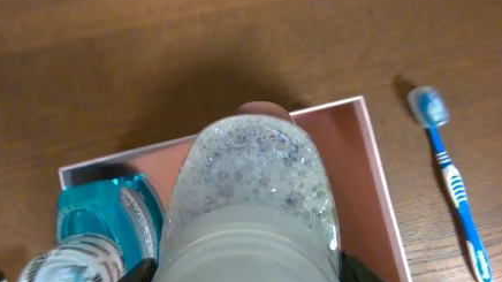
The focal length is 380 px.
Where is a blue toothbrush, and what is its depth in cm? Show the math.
Location: (425, 98)
Edges: (420, 87), (492, 277)
Apparent size = √((492 - 420)² + (277 - 87)²) = 203 px
Actual size ≈ 18.1 cm
Depth = focal length · actual size / apparent size = 380 · 18.1 / 203 = 33.9 cm
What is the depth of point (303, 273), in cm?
7.4
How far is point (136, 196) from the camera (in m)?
0.219
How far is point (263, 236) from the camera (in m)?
0.076
